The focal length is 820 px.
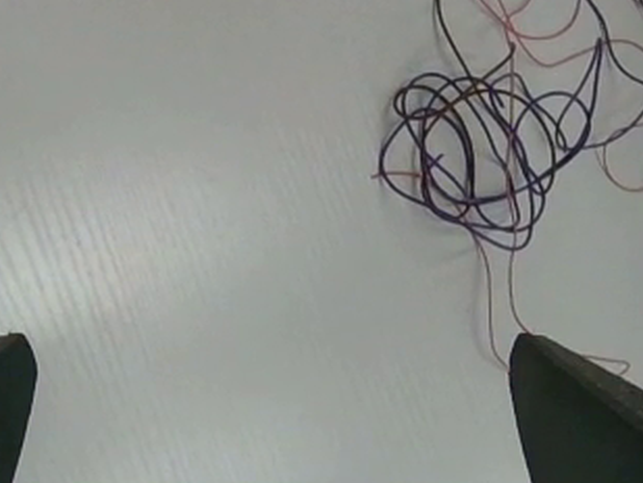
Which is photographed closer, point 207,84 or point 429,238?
point 207,84

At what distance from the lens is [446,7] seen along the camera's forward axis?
0.413 metres

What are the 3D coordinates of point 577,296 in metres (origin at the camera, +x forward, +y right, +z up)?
(0.450, 0.138, -0.030)

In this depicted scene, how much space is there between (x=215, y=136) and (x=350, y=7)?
97mm

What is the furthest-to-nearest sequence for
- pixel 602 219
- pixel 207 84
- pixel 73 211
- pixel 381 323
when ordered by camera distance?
pixel 602 219
pixel 381 323
pixel 207 84
pixel 73 211

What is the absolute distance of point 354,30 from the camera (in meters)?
0.381

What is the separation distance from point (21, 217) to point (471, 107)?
0.229 m

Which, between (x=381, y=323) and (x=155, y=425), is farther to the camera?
(x=381, y=323)

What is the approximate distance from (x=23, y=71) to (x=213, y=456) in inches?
6.52

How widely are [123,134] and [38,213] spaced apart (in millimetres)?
46

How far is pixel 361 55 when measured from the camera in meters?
0.381

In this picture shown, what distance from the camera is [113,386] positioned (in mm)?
305

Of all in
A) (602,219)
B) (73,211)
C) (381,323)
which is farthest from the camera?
(602,219)

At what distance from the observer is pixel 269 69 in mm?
353

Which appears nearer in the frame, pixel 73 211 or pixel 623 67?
pixel 73 211

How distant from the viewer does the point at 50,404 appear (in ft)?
0.956

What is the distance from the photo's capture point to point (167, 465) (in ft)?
1.031

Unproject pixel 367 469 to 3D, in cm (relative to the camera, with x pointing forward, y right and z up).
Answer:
(36.6, 2.0, -10.2)

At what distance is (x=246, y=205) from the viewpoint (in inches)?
13.47

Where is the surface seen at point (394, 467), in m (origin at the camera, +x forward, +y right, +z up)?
(0.375, 0.033, -0.104)

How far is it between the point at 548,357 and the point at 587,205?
34.5 cm

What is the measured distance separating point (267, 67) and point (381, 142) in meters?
0.066

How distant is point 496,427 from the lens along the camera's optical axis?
0.411 m
